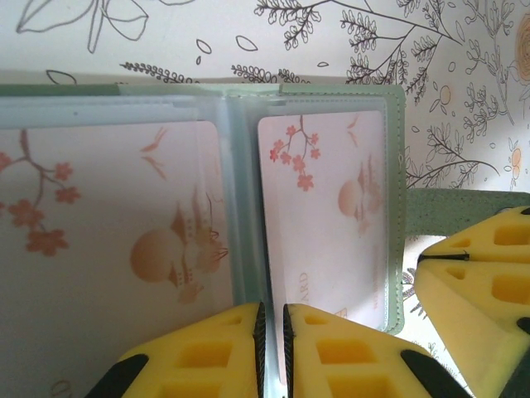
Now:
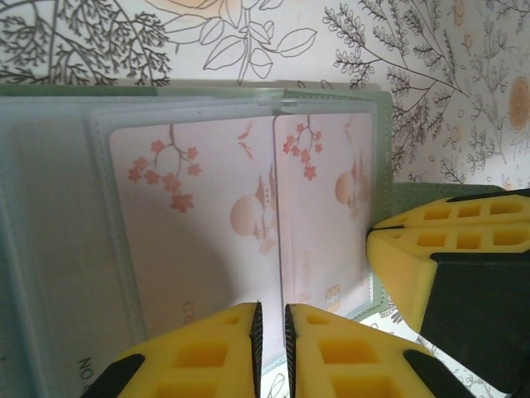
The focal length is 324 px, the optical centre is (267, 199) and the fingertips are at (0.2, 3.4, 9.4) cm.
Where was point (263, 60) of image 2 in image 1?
[131, 13]
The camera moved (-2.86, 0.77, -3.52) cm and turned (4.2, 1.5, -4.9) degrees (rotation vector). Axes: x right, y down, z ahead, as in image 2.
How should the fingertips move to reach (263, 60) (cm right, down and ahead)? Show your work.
Match in image 1: (131, 13)
Lens distortion: small
With the camera's turn undone = (131, 13) rotated by (-4.2, -1.5, 4.9) degrees = (142, 31)
Disparity in x = 142 - 263 = -121 px
Pixels from centre = 142 - 267 = -125 px
Depth = (focal length * move right - pixels from centre * move ahead) / disparity = (324 * (-2.86) - (-125) * (-3.52)) / (-121) = (-926.64 - 440) / (-121) = -1366.64 / (-121) = 11.3 cm
Right of the camera = (x - centre x) * depth / focal length = (263 - 267) * 11.3 / 324 = -0.1 cm
Down from the camera = (y - centre y) * depth / focal length = (60 - 199) * 11.3 / 324 = -4.8 cm
From the fingertips = (right, down, depth) - fingertips = (-0.1, -4.8, 11.3) - (0.2, 3.4, 9.4) = (-0.3, -8.2, 1.9) cm
Is that point where the fingertips would close? no
